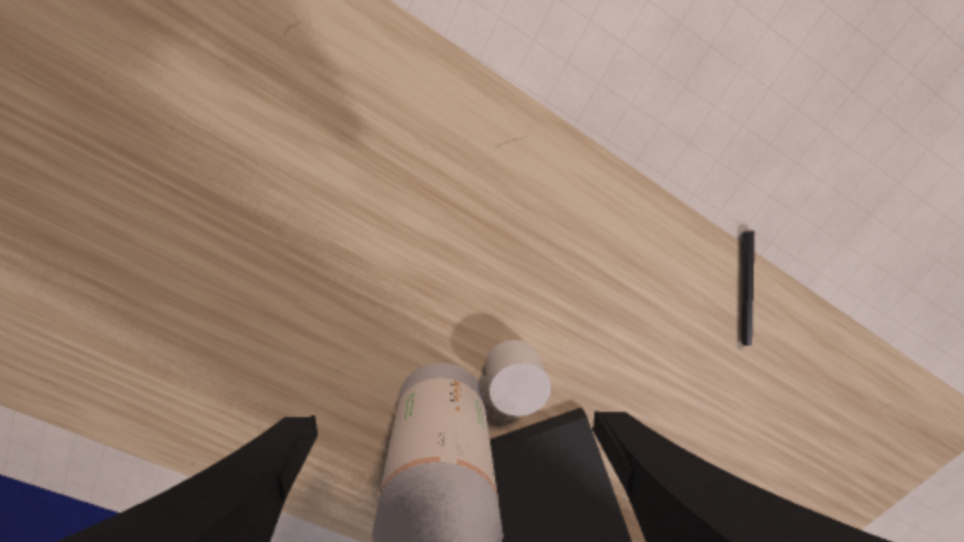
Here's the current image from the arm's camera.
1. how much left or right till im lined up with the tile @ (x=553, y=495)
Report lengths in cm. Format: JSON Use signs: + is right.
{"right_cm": 5.7}
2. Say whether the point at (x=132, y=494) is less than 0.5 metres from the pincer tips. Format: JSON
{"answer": true}
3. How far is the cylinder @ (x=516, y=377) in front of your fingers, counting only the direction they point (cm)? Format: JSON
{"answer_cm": 7.7}
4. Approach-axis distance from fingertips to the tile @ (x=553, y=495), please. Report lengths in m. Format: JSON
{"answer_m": 0.096}
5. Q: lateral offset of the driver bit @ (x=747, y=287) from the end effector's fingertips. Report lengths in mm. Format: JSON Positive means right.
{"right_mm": 138}
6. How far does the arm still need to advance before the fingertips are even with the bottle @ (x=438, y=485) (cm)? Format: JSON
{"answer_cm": 2.0}
